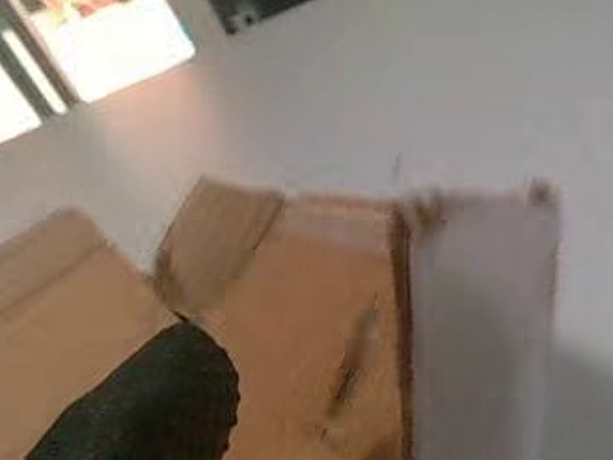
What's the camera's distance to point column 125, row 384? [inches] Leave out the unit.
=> 3.3
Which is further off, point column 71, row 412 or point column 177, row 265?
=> point column 177, row 265
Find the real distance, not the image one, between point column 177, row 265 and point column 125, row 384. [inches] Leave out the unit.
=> 6.3
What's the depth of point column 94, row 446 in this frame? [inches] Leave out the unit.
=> 2.9
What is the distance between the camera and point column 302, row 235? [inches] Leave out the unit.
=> 8.1
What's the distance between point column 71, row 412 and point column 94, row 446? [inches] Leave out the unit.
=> 0.3
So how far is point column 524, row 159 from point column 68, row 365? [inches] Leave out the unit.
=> 7.1
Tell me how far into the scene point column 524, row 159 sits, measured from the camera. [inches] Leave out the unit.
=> 11.5
